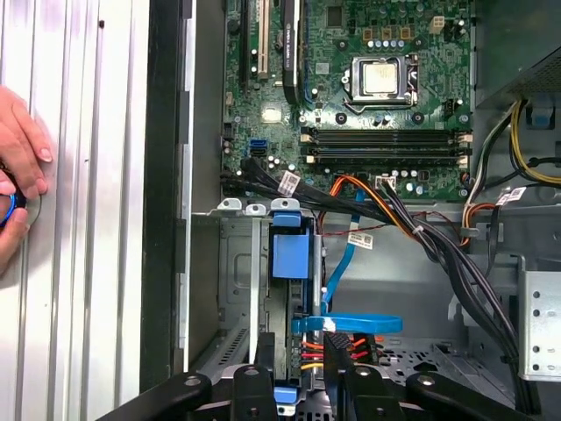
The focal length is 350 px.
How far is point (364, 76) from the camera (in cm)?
34.7
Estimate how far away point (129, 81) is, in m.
0.40
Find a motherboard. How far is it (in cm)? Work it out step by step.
Location: (342, 87)
Endpoints: (224, 96), (470, 101)
Size in the image = sqrt((470 - 224)^2 + (101 - 96)^2) = 246 px
Real size ≈ 24.8 cm
Distance = focal length * real size / size in the image = 350 * 24.8 / 246 = 35.3 cm
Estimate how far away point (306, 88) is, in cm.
35.1
